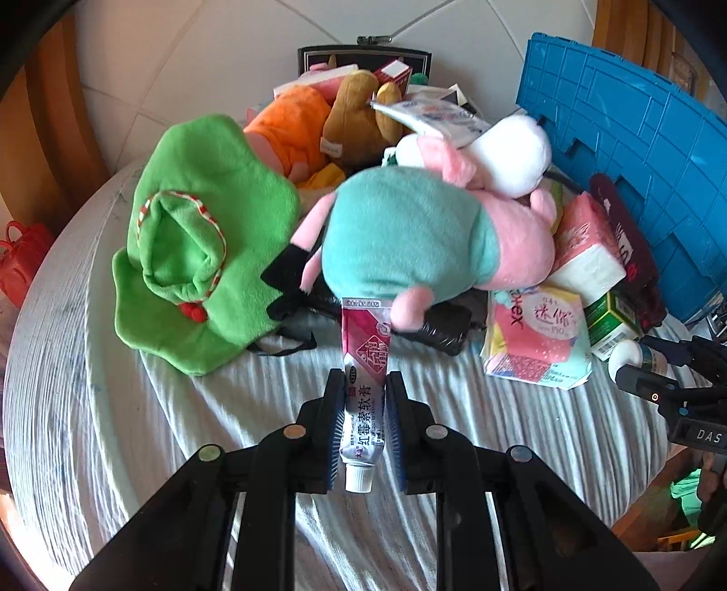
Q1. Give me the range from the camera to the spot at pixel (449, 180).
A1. 15.5 centimeters

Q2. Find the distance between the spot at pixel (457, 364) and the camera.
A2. 19.8 centimeters

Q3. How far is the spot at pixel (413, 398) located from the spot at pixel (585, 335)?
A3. 14.6 centimeters

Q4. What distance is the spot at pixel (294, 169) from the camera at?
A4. 26.8 centimeters

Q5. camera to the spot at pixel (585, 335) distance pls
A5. 16.7 centimeters

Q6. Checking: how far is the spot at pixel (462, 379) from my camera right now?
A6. 19.0 centimeters

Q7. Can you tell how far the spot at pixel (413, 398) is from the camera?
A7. 18.0 centimeters

